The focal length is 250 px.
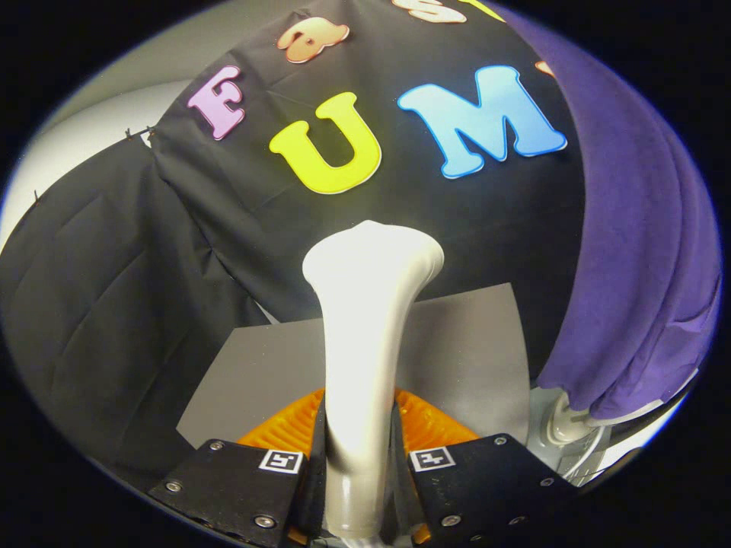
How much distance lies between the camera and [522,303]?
0.654 meters

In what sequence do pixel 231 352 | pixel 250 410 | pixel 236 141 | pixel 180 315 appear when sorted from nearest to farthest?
pixel 250 410 < pixel 231 352 < pixel 236 141 < pixel 180 315

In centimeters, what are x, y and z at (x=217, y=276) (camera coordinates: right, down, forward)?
(-58.6, 0.7, 86.7)

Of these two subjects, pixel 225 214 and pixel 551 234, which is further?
pixel 225 214

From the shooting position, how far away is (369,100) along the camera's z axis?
1.655ft

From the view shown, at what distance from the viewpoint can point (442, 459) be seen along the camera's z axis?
57 millimetres

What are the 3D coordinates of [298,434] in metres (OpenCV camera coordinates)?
(-0.028, 0.079, 0.084)

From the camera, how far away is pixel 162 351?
2.144 feet

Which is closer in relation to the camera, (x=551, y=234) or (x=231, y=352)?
(x=231, y=352)

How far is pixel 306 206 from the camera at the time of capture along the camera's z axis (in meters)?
0.743

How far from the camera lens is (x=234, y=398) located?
321mm

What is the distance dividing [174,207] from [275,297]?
24.26 inches

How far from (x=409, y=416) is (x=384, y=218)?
2.162 feet

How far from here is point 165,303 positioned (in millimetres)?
706

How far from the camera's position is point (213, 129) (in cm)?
59.9

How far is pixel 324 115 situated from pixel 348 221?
0.383 m

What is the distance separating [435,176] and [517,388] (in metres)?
0.592

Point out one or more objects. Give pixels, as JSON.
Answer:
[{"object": "steamer", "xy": [367, 320]}, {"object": "purple shirt", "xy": [628, 266]}]
